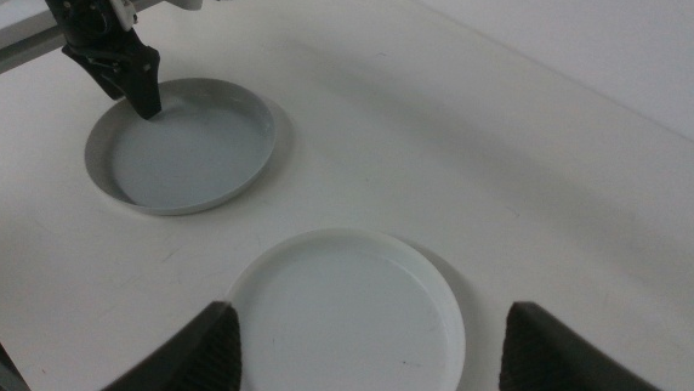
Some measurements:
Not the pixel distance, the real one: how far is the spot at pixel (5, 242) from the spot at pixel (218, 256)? About 0.200 metres.
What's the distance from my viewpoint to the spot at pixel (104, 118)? About 0.570 metres.
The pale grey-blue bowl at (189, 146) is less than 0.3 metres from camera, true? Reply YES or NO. NO.
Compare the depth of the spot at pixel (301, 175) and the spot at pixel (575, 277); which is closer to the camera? The spot at pixel (575, 277).
